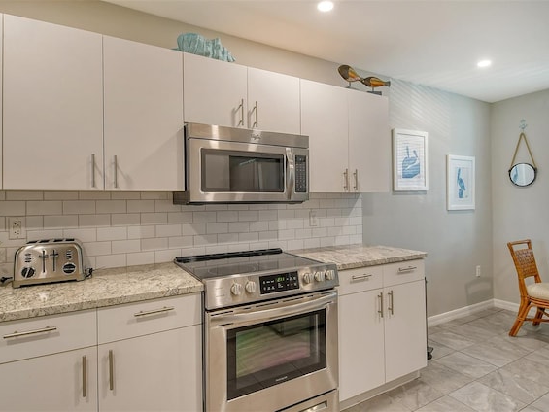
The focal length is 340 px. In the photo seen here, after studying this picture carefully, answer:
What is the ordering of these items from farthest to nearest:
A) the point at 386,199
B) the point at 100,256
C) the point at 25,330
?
the point at 386,199 > the point at 100,256 > the point at 25,330

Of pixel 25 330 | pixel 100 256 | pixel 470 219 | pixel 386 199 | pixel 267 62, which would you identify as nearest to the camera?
pixel 25 330

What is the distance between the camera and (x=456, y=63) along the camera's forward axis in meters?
3.08

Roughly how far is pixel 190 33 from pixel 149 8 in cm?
33

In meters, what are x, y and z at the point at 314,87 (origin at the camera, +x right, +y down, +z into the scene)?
(0.30, -0.89, 2.54)

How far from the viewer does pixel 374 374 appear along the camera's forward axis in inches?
91.7

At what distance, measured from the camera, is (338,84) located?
307 cm

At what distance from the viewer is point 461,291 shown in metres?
3.96

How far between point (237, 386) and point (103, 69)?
1853 millimetres

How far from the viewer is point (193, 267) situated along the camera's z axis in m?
2.09

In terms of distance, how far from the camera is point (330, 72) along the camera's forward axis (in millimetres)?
3049

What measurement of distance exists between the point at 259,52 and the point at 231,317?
6.71 ft

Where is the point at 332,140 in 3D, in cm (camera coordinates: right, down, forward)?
(46, -51, 262)

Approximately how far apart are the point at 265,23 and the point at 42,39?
137 cm

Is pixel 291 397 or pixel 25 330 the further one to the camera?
pixel 291 397

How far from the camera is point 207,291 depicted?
172 centimetres

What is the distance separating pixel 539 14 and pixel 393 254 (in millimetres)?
1935

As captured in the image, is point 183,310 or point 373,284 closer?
point 183,310

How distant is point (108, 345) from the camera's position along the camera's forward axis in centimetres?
155

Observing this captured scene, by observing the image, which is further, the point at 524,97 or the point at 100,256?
the point at 524,97

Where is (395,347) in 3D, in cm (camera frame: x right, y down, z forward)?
(89, 103, 243)

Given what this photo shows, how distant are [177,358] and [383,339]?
56.7 inches

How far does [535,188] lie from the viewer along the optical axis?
3.87 meters
